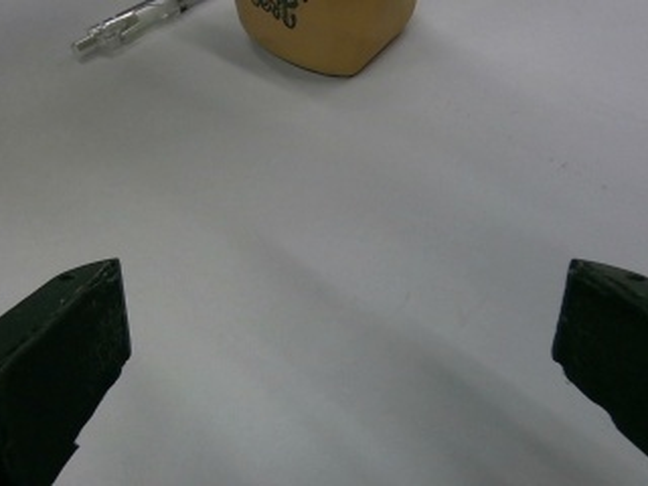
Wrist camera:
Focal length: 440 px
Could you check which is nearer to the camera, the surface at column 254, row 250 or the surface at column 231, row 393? The surface at column 231, row 393.
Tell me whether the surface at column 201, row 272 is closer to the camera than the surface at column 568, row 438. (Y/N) N.
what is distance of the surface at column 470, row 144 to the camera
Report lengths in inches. 6.9 in.
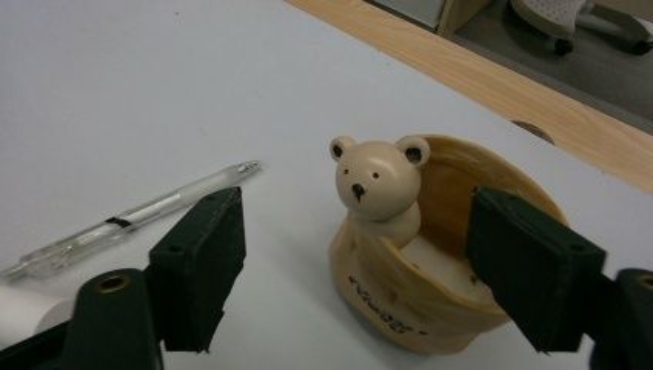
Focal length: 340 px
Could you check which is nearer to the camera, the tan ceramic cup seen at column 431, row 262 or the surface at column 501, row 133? The tan ceramic cup seen at column 431, row 262.
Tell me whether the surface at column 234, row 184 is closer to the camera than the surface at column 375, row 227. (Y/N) N.
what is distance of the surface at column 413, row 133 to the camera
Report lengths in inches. 9.8 in.
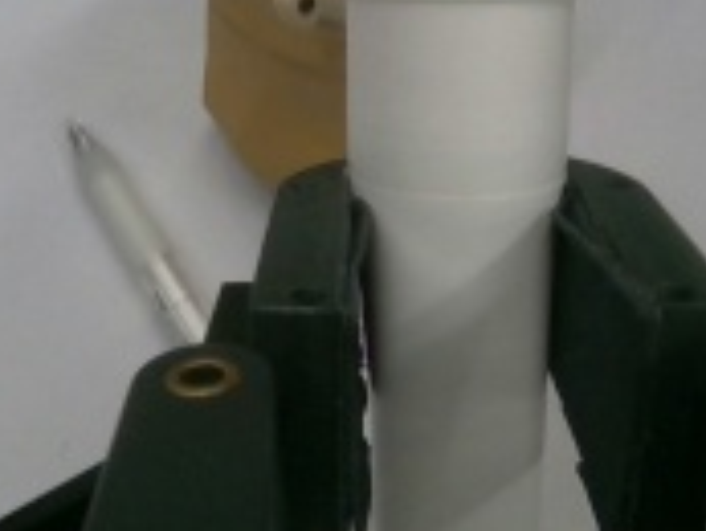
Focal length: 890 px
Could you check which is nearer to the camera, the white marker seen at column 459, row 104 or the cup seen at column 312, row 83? The white marker.
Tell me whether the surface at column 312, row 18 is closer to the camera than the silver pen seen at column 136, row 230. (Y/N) Y.
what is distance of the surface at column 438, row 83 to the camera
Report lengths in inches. 3.0 in.
